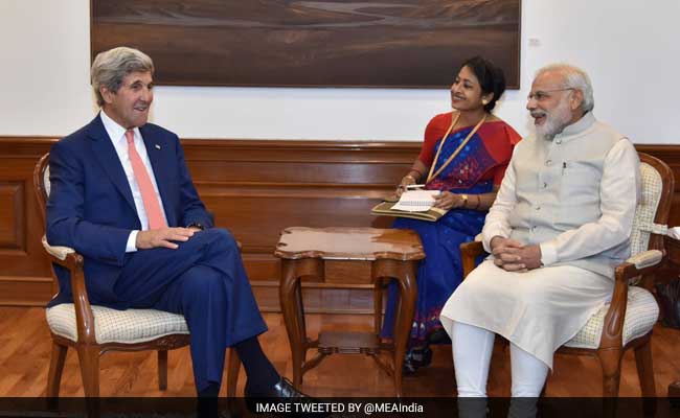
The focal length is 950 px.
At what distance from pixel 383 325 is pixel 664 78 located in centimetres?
217

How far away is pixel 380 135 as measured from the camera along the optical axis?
5223 mm

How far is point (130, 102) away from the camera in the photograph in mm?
3607

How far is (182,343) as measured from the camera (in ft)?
11.4

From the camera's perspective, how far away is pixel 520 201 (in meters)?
3.82

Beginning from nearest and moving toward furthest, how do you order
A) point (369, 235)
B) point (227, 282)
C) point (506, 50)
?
point (227, 282)
point (369, 235)
point (506, 50)

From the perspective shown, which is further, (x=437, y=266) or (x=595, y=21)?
(x=595, y=21)

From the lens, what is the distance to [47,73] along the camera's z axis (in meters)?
5.24

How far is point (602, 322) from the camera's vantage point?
3.36m

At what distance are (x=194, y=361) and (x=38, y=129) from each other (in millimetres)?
2495

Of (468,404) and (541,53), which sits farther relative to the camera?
(541,53)

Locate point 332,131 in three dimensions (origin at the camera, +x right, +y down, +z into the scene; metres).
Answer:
(-0.04, -0.43, 5.22)

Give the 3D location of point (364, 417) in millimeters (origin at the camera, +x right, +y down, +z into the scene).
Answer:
(95, 807, 3678)

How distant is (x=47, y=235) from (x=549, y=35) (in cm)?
292

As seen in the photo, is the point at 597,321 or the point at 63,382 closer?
the point at 597,321

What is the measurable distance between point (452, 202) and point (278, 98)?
4.81 feet

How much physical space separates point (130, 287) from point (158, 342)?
0.22 m

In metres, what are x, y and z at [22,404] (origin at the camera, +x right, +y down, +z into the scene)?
(-1.25, 0.77, 3.74)

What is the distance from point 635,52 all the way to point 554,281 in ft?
7.26

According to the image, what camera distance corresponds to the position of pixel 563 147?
3664 mm

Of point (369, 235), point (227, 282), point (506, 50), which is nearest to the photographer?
point (227, 282)

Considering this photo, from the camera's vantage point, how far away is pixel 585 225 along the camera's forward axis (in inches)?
138

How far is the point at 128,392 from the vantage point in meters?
3.96
